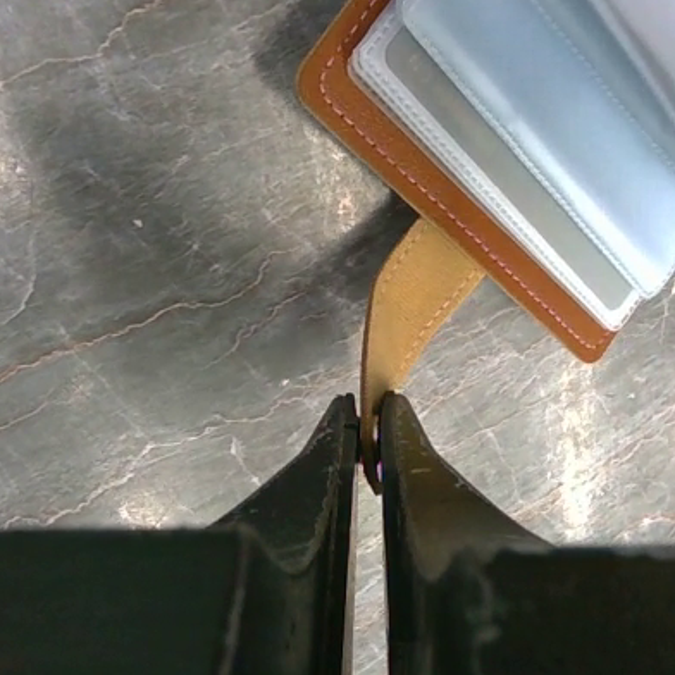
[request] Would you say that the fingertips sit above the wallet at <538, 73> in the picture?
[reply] No.
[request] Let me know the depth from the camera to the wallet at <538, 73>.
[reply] I'd say 5.0 in.
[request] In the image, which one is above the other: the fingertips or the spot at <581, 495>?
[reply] In the image, the fingertips are above the spot at <581, 495>.
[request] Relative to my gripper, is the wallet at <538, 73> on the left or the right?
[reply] Right, judging by the image.
